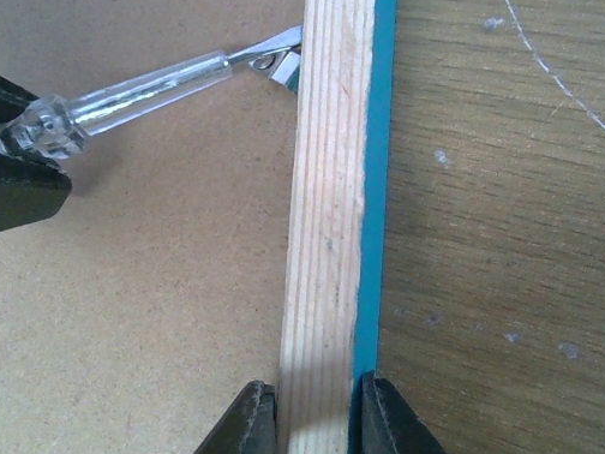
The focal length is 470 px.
**I'd like to know which is nearer the camera: the spot at [120, 61] or the spot at [438, 150].**
the spot at [438, 150]

**I'd like to know which is nearer the camera: the spot at [77, 422] or the spot at [587, 412].**
the spot at [587, 412]

**Let me know the depth of the spot at [193, 115]. No need to be exact.**
120mm

**What is the distance between the camera and the spot at [391, 127]? No need to be exact.**
107mm

**Looking at this photo, what's the depth of the spot at [91, 327]? No need to be exact.**
122mm

